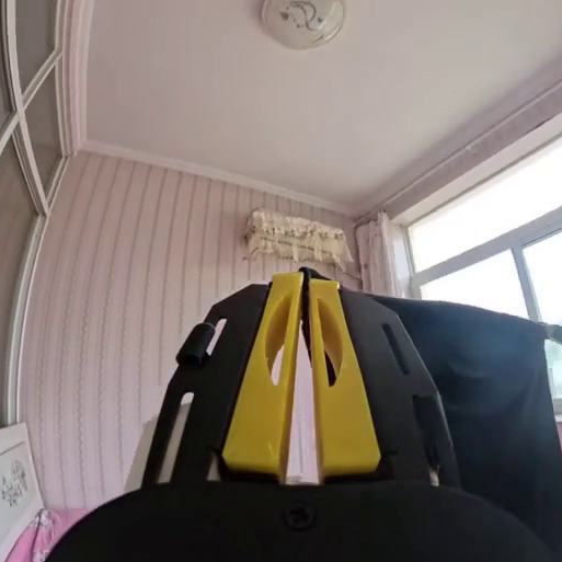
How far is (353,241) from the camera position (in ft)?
11.265

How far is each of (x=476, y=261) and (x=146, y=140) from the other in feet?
10.753

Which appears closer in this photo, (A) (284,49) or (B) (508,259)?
(A) (284,49)

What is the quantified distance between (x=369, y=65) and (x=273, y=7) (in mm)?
806

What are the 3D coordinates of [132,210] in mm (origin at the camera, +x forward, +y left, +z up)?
(2285, 1201, 549)

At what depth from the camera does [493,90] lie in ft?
6.181

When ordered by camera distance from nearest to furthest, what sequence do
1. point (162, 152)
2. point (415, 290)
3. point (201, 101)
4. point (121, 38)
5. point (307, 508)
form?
1. point (307, 508)
2. point (121, 38)
3. point (201, 101)
4. point (162, 152)
5. point (415, 290)

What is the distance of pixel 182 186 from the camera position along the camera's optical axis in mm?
2570

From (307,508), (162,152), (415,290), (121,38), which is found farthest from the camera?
(415,290)

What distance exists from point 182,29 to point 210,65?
319mm

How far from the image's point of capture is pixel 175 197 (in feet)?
8.227

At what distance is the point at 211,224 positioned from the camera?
8.577 ft

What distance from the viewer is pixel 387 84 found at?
188.7 cm

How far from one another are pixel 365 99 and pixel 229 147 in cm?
117.4

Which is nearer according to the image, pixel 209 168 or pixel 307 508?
pixel 307 508

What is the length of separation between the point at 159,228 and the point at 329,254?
1611 millimetres

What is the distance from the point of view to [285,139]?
241.0cm

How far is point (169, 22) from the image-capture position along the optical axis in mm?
1337

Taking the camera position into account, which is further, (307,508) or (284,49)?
(284,49)

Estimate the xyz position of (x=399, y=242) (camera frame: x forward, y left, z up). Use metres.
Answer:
(3.303, -1.337, 0.434)

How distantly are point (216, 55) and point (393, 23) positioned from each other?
1.125m

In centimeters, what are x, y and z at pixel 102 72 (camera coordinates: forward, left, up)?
(157.7, 122.3, 135.3)

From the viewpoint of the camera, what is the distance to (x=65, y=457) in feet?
5.170
